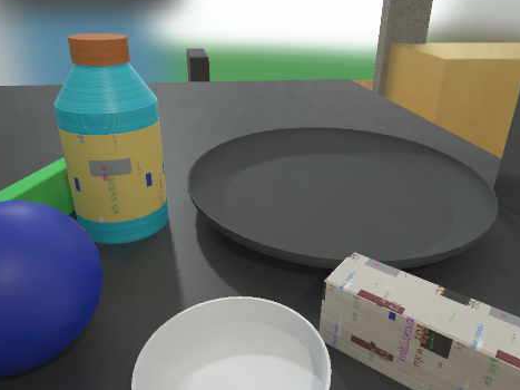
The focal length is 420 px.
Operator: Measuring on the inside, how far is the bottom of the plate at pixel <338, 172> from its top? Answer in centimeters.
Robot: 2
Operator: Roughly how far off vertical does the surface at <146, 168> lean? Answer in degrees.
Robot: 0
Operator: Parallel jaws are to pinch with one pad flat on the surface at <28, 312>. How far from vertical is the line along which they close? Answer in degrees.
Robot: 77
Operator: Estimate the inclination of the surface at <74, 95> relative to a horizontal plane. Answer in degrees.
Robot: 57
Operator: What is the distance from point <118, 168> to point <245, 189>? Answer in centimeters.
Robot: 11
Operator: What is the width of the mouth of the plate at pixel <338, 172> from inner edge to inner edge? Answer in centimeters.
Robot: 22
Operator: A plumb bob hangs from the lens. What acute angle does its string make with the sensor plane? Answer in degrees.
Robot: 27
